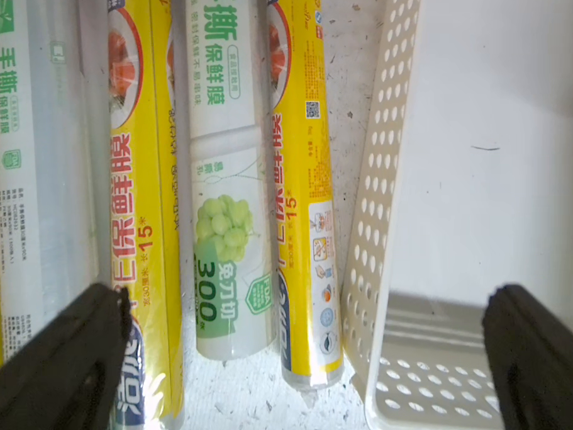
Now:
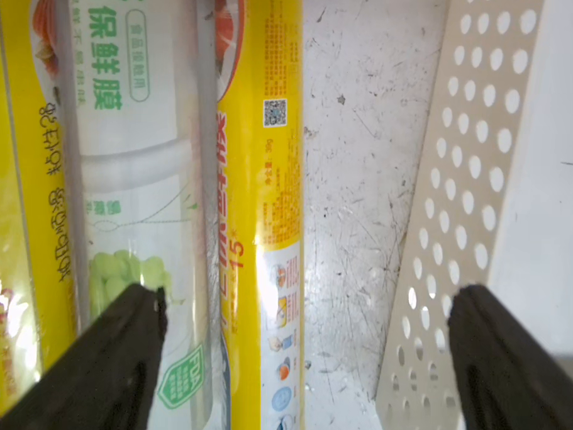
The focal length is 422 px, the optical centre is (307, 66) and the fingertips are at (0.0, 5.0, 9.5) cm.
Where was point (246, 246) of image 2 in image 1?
[298, 200]
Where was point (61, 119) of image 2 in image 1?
[177, 119]
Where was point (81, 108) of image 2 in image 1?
[197, 106]
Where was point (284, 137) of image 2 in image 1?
[319, 125]
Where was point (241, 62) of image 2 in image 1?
[290, 78]
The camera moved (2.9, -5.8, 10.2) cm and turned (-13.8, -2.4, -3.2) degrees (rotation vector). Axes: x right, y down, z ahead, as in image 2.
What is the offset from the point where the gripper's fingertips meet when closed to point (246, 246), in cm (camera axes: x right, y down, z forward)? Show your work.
Same point in image 1: (298, 200)
Lens distortion: small
Without the rotation = (298, 200) rotated by (13.8, 2.4, 3.2) degrees = (311, 94)
Shift in y = 94 − 246 = -152 px
Pixels from centre = 94 − 66 = 28 px
Depth = (focal length × move down − pixels from centre × move ahead) ÷ shift = (422 × (-5.8) − 28 × 10.2) ÷ (-152) = (-2447.6 − 285.6) ÷ (-152) = -2733.2 ÷ (-152) = 18.0 cm
Right of the camera ≈ -2.6 cm
Down from the camera ≈ 7.2 cm
From the fingertips = (right, down, depth) − fingertips = (-2.6, 7.2, 18.0) − (0.0, 5.0, 9.5) = (-2.6, 2.2, 8.5) cm
Between the fingers? no
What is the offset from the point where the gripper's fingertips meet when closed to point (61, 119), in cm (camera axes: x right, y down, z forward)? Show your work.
Same point in image 1: (177, 119)
Lens distortion: small
Without the rotation = (177, 119) rotated by (13.8, 2.4, 3.2) degrees = (196, 10)
Shift in x = 196 − 61 = 135 px
Pixels from centre = 196 − 307 = -111 px
Depth = (focal length × move right − pixels from centre × move ahead) ÷ shift = (422 × 2.9 − (-111) × 10.2) ÷ 135 = (1223.8 − (-1132.2)) ÷ 135 = 2356 ÷ 135 = 17.5 cm
Right of the camera ≈ -10.3 cm
Down from the camera ≈ 2.0 cm
From the fingertips = (right, down, depth) − fingertips = (-10.3, 2.0, 17.5) − (0.0, 5.0, 9.5) = (-10.3, -3.0, 8.0) cm
Between the fingers? no
